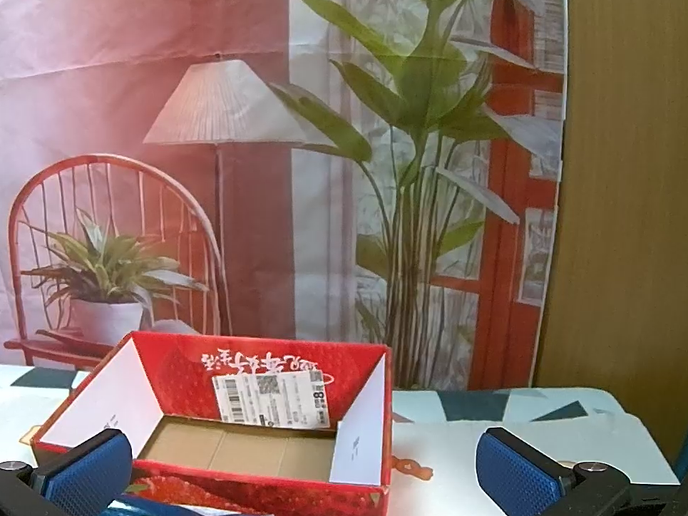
How far is the white barcode label at (279, 399) from the red strawberry box at (152, 380), in centimetres? Answer: 15.9 centimetres
how long is the white barcode label at (279, 399)
Measure in centimetres. Answer: 12.9 centimetres
Depth of the red strawberry box from the viewer, in centimetres? Answer: 63.0 centimetres
Find the distance between the white barcode label at (279, 399) and the camera. Measure in centimetres. Answer: 60.8 centimetres
